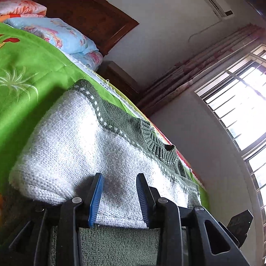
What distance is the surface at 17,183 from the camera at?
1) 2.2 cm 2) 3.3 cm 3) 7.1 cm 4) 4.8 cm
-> 4) 4.8 cm
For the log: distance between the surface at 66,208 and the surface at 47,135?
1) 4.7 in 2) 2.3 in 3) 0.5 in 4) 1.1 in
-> 2) 2.3 in
